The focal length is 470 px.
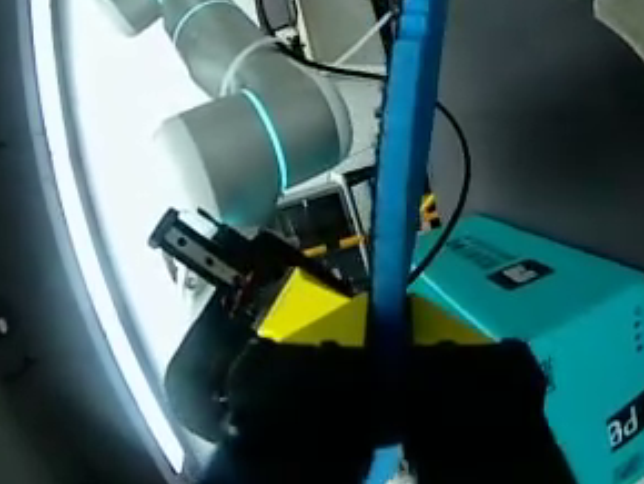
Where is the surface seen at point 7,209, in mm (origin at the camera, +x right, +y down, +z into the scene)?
(-2295, -81, 2862)

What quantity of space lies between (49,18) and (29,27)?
0.20 metres

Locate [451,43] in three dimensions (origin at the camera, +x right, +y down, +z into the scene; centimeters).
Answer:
(19.0, -29.0, 62.5)

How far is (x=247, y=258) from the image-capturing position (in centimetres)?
21.3

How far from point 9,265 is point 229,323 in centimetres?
353.0

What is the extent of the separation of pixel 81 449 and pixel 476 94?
390.3cm

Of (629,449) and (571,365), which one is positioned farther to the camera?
(629,449)

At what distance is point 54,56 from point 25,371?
7.376 ft

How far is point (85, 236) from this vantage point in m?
2.89

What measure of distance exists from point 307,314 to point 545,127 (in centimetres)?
42.1

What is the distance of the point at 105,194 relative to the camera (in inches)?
121.96

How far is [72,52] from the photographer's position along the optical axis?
2.81 m

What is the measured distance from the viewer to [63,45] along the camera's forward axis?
279.5 centimetres

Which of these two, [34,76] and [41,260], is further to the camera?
[41,260]

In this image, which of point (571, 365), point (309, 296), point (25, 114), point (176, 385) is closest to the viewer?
point (309, 296)

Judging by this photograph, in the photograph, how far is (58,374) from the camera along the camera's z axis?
3.17 m

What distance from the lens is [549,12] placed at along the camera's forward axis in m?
0.37

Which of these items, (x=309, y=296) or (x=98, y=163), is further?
(x=98, y=163)

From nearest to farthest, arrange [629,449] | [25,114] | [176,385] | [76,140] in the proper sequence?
[176,385], [629,449], [25,114], [76,140]

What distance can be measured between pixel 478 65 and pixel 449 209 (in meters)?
0.36

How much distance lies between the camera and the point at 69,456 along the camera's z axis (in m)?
3.05

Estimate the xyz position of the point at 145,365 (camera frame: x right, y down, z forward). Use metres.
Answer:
(-1.397, 1.031, 3.466)

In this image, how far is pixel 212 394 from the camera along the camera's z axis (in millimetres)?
224
